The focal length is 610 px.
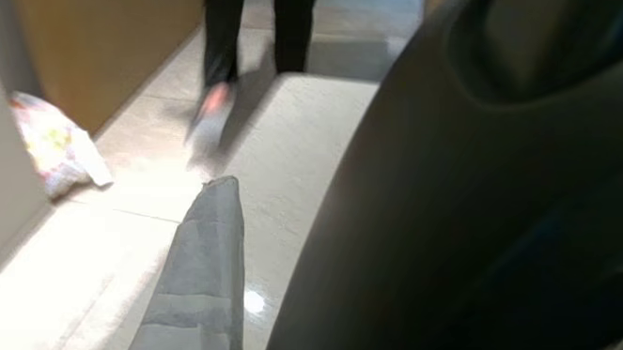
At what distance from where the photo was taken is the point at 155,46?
2.291 m

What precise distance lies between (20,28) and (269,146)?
1396mm

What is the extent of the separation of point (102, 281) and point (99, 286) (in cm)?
2.0

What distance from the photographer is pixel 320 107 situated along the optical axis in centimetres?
54.4

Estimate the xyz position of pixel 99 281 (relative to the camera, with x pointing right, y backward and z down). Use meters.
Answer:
(-0.547, -1.513, 0.274)

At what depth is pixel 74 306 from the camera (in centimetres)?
144.6

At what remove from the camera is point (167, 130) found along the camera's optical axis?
78.92 inches

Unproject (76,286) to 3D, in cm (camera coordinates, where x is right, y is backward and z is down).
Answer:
(-60.2, -149.6, 28.6)

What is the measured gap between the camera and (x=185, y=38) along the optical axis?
252.2 cm

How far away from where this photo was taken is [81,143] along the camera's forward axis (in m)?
1.779

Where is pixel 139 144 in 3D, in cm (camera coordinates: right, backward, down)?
(-56.0, -196.1, -9.9)

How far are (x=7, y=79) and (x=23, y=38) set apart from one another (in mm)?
133

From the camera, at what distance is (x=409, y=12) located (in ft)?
8.447

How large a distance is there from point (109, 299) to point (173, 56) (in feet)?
4.018

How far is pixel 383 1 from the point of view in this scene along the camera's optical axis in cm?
267.0

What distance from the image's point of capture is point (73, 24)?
1813mm
